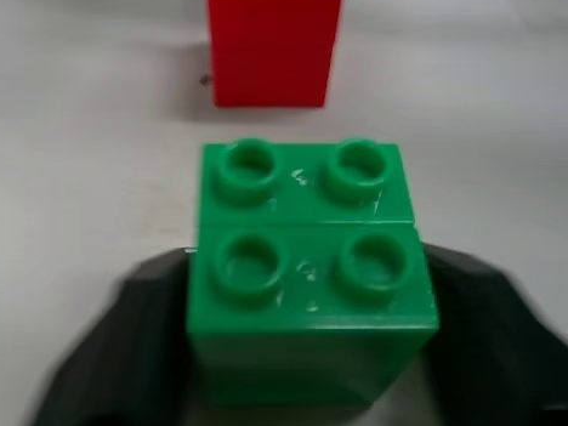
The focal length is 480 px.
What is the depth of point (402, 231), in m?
0.077
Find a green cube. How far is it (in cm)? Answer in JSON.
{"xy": [312, 302], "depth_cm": 7.0}
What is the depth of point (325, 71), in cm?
12.7
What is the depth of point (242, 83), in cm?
13.0
